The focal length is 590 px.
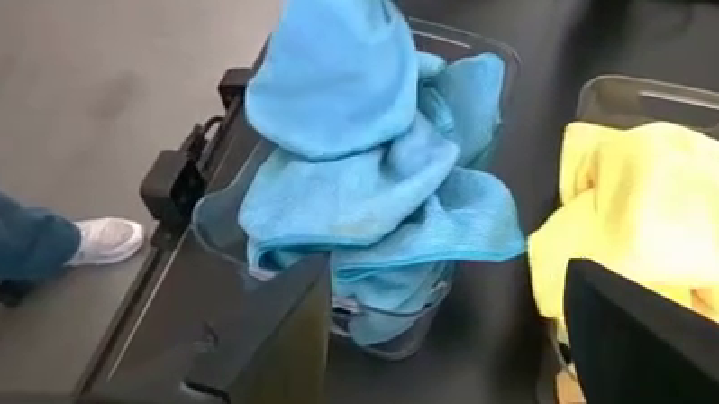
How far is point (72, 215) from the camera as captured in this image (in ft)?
4.963

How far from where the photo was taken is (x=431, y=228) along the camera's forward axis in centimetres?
36.4

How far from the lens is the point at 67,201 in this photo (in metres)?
1.538

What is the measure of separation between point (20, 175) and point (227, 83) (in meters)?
1.257

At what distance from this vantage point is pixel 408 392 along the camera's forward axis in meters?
0.416

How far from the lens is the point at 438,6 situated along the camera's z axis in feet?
2.195

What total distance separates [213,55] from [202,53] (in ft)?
0.121

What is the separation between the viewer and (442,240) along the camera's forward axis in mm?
357

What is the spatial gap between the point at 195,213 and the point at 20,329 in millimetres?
1115

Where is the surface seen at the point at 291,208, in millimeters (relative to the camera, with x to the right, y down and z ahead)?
(-42, 4, 369)

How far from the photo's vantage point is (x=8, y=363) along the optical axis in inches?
51.56

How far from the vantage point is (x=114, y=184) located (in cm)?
155.8

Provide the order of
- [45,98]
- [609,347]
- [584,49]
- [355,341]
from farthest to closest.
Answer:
[45,98] → [584,49] → [355,341] → [609,347]

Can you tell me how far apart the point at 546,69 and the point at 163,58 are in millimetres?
1508

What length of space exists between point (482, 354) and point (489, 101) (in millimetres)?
187

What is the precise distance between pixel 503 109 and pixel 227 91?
0.917ft

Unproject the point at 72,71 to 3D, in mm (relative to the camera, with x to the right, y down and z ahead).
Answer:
(-876, -402, 1816)

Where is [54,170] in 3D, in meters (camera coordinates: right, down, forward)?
(-0.809, -0.086, 1.594)

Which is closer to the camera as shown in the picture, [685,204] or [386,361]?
[685,204]

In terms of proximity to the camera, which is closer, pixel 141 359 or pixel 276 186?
pixel 276 186

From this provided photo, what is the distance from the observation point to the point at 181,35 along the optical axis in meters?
1.896

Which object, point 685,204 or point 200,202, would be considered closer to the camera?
point 685,204

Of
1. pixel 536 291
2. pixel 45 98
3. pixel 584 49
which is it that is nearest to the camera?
pixel 536 291
